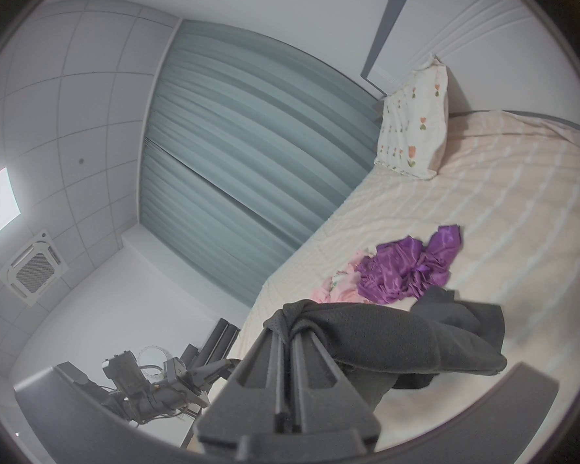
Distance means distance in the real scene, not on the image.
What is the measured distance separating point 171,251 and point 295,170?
8.781 ft

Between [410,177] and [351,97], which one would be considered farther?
[351,97]

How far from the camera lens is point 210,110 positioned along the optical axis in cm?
138.0

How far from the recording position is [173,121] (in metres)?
1.502

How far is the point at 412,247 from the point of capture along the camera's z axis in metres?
0.338

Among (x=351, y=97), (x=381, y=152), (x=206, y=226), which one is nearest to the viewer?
(x=381, y=152)

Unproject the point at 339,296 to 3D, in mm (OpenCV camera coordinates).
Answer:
(132, 169, 422)

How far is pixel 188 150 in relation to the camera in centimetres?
165.5

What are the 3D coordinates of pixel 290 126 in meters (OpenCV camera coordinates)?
(0.007, -0.921, 1.330)

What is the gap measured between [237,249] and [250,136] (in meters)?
1.420

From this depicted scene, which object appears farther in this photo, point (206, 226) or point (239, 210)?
point (206, 226)

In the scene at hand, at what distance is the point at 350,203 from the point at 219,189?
1.457m

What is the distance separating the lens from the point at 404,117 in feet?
1.753

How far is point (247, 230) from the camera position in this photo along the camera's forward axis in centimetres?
200.1

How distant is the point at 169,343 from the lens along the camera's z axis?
6.428 feet

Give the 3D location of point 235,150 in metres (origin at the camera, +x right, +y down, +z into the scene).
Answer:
(-0.541, -0.822, 1.545)

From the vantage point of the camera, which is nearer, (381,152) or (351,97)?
(381,152)

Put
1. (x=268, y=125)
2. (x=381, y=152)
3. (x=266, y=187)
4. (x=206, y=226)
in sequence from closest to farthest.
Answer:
(x=381, y=152), (x=268, y=125), (x=266, y=187), (x=206, y=226)

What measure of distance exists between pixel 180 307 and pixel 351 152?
3271mm

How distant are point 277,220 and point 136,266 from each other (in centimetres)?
279.2

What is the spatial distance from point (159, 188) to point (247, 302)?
7.761ft

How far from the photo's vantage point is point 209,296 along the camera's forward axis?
102.95 inches

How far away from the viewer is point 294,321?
0.084 meters
